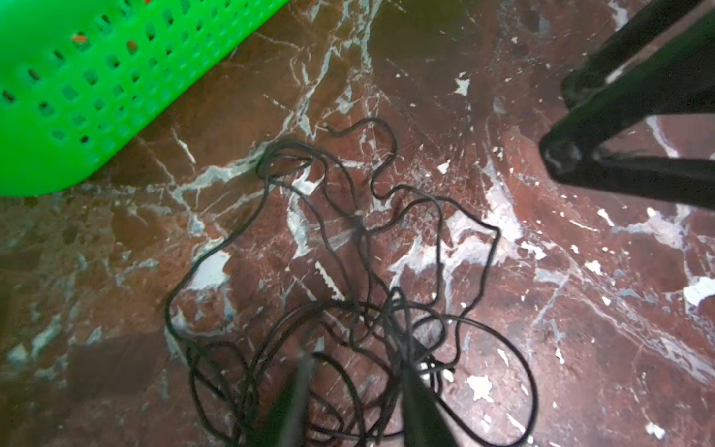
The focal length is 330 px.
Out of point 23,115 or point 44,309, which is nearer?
point 23,115

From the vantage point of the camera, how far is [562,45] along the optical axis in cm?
20.2

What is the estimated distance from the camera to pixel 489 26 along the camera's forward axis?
19.7 cm

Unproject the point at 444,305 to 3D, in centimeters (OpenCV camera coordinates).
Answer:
(3.9, 3.4, 15.3)

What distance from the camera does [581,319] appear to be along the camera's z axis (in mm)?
161

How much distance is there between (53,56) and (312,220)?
0.326 feet

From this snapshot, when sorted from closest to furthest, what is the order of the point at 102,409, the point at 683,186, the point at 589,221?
the point at 683,186 < the point at 102,409 < the point at 589,221

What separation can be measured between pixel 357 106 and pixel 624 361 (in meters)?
0.171

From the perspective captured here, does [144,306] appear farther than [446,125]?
No

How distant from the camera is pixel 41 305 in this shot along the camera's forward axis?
130 millimetres

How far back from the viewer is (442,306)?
0.152 m

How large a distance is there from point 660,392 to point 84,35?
0.254 metres

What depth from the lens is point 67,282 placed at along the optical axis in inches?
5.22

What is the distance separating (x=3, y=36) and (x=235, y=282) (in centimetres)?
10.1

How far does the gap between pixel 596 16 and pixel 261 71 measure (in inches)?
8.74

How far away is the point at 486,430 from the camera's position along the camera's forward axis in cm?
14.3

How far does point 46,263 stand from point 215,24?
0.112 metres

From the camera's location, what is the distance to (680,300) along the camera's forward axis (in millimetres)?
171

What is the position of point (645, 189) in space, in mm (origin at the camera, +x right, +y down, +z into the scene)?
(79, -9, 91)

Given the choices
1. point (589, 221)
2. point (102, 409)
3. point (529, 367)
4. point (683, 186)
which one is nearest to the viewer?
point (683, 186)

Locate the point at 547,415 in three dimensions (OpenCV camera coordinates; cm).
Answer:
(8.1, 7.6, 14.8)

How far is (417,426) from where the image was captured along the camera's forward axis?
2.86 inches

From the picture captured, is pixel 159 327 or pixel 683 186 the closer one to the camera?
pixel 683 186
